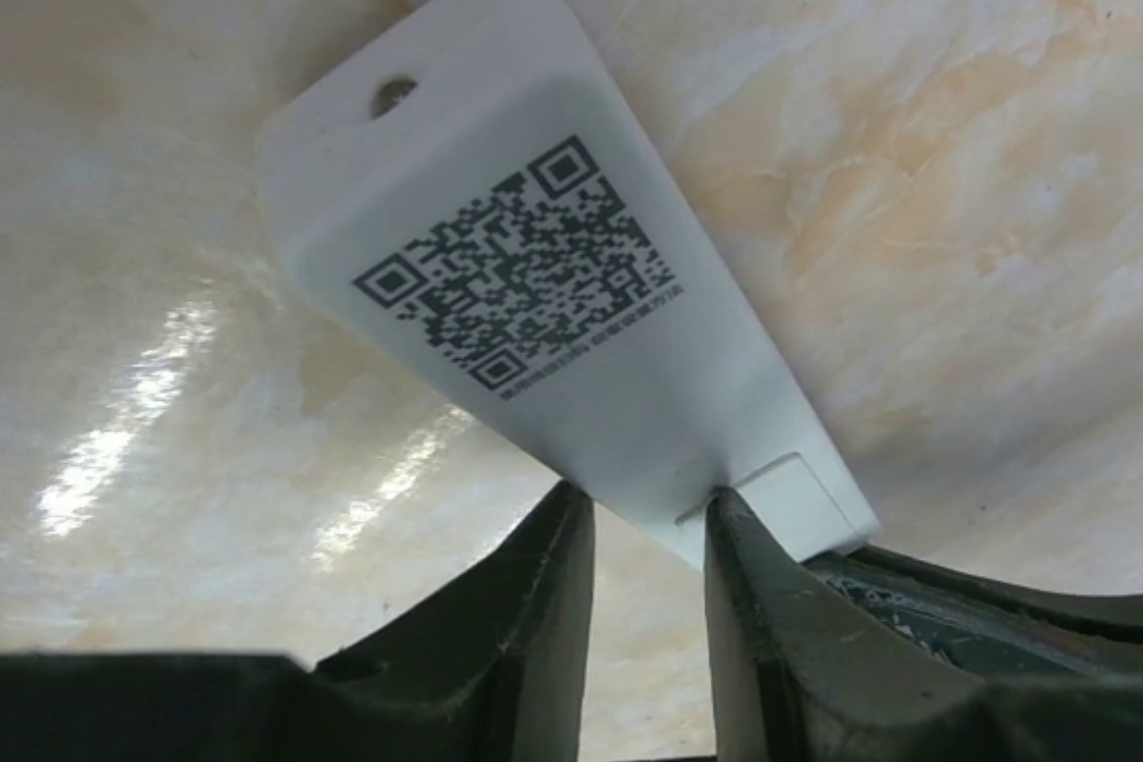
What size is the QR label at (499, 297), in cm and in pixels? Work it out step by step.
Physical size ≈ 2.5 cm
Opposite edges: (430, 344), (628, 212)
Size in pixels = √((628 − 430)² + (344 − 212)²) = 238 px
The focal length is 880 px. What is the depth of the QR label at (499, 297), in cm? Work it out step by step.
Distance from the camera = focal length × physical size ÷ size in pixels = 880 × 2.5 ÷ 238 = 9.2 cm
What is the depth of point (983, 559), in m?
0.305
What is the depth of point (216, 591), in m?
0.154
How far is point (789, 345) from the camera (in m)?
0.161
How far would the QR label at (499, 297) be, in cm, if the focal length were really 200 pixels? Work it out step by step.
Distance from the camera = focal length × physical size ÷ size in pixels = 200 × 2.5 ÷ 238 = 2.1 cm
